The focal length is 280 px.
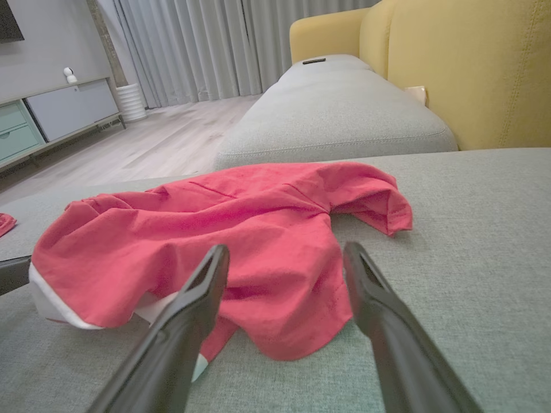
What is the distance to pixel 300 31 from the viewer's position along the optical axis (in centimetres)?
262.8

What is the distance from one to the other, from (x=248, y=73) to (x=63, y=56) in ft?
6.369

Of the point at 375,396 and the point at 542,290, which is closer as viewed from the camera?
the point at 375,396

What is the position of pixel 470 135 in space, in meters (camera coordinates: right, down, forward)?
(0.410, -0.150, 0.589)

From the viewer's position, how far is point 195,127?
8.500 ft

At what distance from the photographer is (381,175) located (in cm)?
24.0

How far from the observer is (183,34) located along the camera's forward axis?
360.3 cm

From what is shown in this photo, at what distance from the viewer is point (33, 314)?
0.223 m

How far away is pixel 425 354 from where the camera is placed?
59 millimetres

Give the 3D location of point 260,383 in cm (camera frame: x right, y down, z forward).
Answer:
(-0.9, 9.9, 15.0)

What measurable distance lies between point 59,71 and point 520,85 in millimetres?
3530

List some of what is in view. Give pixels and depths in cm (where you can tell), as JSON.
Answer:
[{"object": "yellow backrest", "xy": [517, 75], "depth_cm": 47.0}, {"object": "low cabinet", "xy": [0, 127], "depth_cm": 185.2}, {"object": "garment", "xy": [213, 229]}, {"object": "pale wooden floor", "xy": [166, 138], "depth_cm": 239.8}]

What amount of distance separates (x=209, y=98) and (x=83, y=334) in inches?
161.16

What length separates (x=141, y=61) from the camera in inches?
150.24

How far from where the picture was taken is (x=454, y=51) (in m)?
0.658

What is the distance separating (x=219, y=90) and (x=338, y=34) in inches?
72.15

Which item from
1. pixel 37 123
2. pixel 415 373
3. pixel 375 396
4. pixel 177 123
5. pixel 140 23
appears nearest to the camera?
pixel 415 373

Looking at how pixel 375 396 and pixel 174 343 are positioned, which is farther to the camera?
pixel 375 396
